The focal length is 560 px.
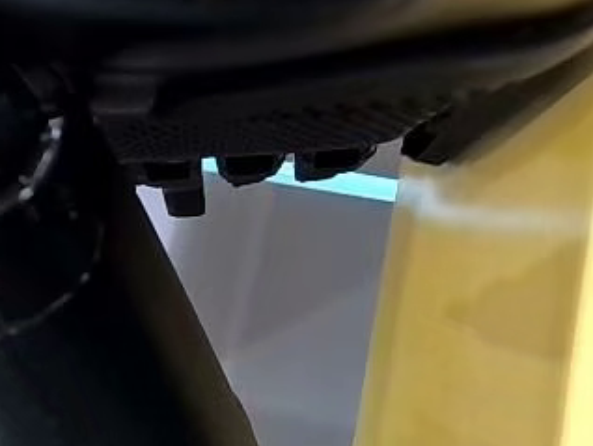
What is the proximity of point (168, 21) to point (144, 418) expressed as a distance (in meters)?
0.04

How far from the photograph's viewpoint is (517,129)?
1.416 ft

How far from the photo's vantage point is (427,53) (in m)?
0.06

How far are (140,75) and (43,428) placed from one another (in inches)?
1.62

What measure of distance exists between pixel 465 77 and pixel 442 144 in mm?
455

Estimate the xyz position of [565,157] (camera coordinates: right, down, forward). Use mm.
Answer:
(150, -35, 373)

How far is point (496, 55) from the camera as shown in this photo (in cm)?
6.7

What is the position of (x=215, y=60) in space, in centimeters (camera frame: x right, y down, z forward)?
(-0.8, -1.6, 5.8)

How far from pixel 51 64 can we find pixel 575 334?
0.33 m

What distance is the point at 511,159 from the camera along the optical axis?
43.2 centimetres

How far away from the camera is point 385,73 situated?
0.217ft

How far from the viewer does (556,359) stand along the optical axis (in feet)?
1.10

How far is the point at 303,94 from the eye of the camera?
0.07 meters

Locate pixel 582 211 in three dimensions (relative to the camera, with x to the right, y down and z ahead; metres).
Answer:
(0.149, -0.003, 0.345)

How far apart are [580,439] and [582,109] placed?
0.18 metres

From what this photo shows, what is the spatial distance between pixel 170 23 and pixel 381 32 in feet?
0.07

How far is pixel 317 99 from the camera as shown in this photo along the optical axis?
0.232ft

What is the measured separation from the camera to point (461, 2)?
0.192 ft
